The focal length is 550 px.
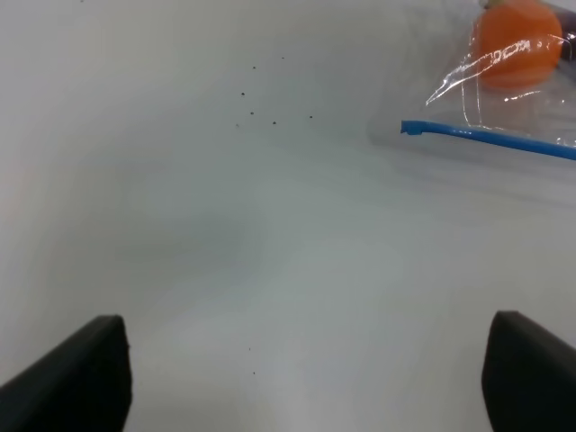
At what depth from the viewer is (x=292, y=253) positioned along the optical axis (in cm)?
41.9

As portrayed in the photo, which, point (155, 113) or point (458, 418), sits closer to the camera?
point (458, 418)

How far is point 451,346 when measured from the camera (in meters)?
0.366

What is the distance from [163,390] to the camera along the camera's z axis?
1.175 feet

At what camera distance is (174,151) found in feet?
1.596

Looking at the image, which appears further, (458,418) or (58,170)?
(58,170)

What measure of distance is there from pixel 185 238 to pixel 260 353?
0.116 m

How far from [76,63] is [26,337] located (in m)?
0.290

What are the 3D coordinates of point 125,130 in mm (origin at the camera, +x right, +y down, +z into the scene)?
(-147, -76, 502)

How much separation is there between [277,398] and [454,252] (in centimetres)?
17.0

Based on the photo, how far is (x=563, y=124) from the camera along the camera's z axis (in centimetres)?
48.9

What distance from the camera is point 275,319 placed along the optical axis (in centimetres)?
38.5

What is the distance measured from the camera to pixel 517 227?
0.423 meters

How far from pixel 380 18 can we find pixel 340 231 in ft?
0.898

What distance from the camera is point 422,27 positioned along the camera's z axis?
1.880 ft

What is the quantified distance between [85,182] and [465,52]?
38.2cm

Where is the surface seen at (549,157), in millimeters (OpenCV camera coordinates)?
(222, -47, 467)

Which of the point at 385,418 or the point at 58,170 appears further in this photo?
the point at 58,170

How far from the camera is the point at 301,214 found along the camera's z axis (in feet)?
1.448

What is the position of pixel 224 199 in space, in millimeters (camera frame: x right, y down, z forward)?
(-52, -11, 454)

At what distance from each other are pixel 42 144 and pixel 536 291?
426 millimetres
